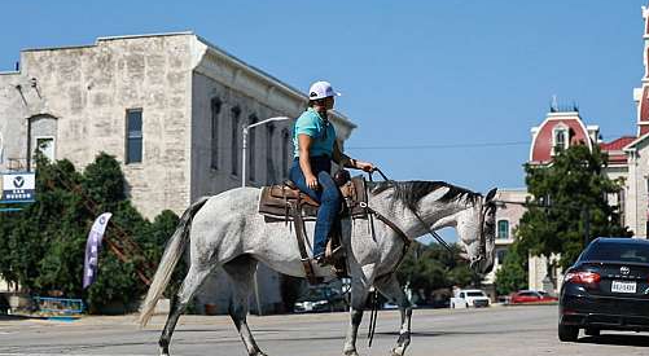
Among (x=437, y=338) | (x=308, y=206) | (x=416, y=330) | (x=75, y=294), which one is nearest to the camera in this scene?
(x=308, y=206)

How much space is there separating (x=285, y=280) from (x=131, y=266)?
48.1ft

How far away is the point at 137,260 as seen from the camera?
53.3 metres

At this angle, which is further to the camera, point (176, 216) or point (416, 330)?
point (176, 216)

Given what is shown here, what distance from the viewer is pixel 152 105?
184ft

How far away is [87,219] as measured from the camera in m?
54.6

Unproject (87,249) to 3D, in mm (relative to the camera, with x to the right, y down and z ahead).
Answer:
(-9901, 2976, 49476)

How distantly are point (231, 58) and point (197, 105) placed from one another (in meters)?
3.95

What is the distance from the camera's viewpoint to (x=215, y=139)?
192ft

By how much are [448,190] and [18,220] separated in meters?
44.4

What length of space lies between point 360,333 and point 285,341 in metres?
3.55

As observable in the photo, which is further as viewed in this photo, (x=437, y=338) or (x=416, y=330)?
(x=416, y=330)

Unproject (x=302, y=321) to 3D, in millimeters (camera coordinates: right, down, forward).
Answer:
(-750, 4899, 40459)

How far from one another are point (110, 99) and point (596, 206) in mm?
37387

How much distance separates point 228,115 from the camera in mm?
59826

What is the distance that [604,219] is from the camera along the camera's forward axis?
3132 inches

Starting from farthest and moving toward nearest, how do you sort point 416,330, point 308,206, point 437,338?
point 416,330 → point 437,338 → point 308,206

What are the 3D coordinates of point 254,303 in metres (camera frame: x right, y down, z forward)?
(-3.58, 6.44, 60.81)

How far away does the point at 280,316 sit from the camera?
175 ft

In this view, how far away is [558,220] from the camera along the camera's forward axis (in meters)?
80.1

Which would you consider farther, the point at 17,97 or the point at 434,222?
the point at 17,97

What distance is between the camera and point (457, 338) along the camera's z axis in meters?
21.3

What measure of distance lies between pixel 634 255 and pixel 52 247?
3868 cm
